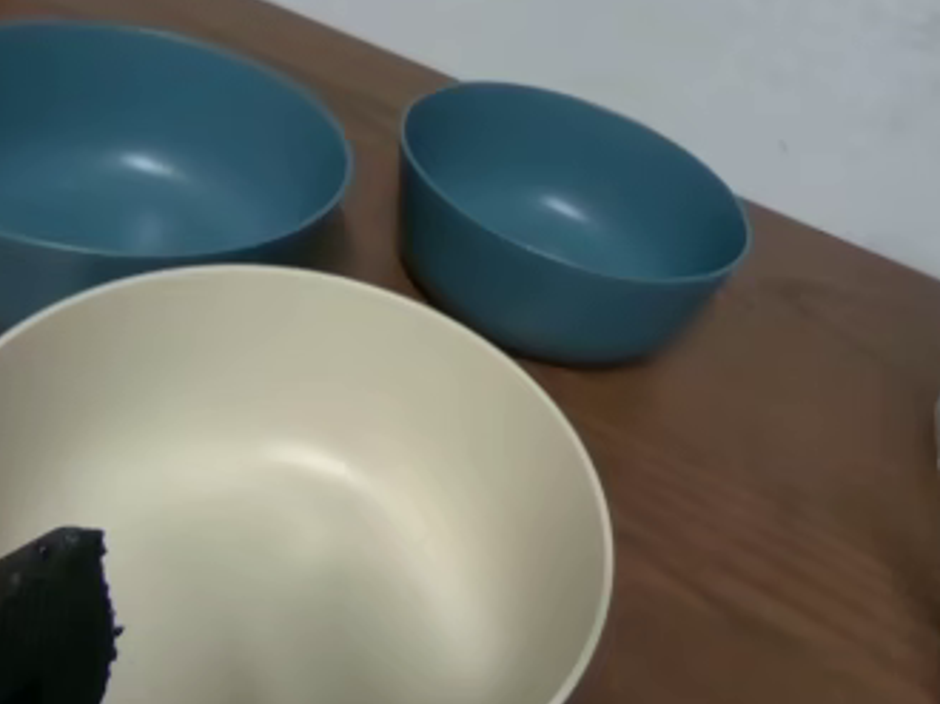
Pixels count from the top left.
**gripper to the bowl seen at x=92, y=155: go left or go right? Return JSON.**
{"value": "left"}

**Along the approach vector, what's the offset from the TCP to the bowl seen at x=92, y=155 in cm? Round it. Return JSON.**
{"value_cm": 31}

